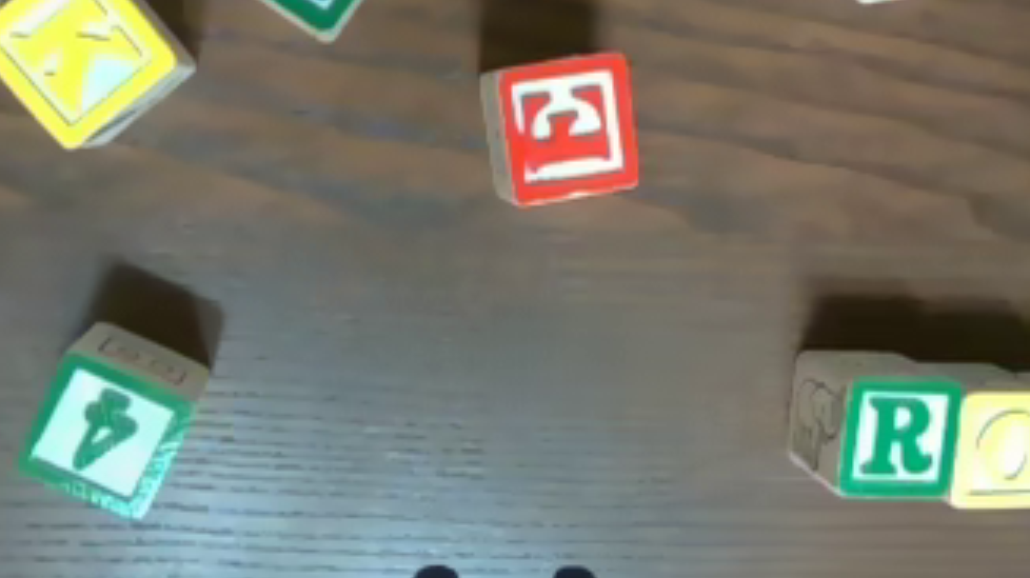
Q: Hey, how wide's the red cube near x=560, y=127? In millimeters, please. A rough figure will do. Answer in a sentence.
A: The real-world width of the red cube near x=560, y=127 is close to 30 millimetres.
